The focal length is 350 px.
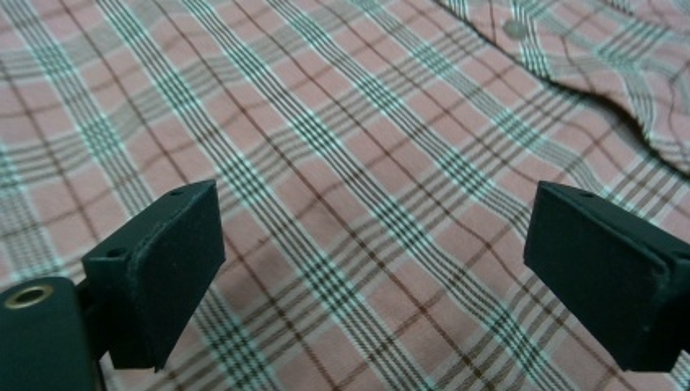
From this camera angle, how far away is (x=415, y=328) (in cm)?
10.0

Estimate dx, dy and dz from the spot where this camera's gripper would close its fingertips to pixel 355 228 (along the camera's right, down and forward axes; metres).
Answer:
(-0.006, 0.003, 0.001)

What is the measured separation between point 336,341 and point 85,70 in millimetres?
140

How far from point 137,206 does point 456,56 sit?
0.138 m

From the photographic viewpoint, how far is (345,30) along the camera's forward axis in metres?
0.158

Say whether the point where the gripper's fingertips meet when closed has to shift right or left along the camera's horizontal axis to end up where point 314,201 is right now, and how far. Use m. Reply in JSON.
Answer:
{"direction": "left", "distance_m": 0.020}

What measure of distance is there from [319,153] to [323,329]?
0.195ft

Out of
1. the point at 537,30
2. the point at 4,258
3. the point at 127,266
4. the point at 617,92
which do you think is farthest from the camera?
the point at 537,30

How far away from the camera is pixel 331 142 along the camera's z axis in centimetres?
12.9

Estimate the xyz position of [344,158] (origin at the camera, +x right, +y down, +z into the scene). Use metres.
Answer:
(0.000, -0.013, 0.126)

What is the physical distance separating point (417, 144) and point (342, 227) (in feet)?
0.144

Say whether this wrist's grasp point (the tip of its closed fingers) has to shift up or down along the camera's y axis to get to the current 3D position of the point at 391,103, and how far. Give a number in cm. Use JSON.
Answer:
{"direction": "up", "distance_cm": 4.4}

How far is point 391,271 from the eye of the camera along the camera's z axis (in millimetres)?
108

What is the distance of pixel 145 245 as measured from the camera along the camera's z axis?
0.064 meters

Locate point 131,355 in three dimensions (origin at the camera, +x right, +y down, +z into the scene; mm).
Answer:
(-40, 30, 65)

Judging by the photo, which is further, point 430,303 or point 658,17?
point 658,17

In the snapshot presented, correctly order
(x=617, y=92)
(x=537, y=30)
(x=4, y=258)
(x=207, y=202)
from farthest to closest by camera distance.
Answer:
(x=537, y=30) > (x=617, y=92) > (x=4, y=258) > (x=207, y=202)

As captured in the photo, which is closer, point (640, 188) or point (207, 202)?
point (207, 202)

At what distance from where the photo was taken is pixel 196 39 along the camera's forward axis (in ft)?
0.476

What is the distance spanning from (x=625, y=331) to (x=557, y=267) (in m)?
0.019

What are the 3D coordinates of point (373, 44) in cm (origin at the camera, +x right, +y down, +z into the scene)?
(1.2, -6.6, 15.5)

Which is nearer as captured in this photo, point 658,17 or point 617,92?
point 617,92

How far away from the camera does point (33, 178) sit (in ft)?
0.385

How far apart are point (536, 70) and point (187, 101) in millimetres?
142

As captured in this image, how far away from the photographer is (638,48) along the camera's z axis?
15.7cm

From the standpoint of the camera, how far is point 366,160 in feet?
0.416

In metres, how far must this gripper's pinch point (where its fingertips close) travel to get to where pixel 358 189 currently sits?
0.013
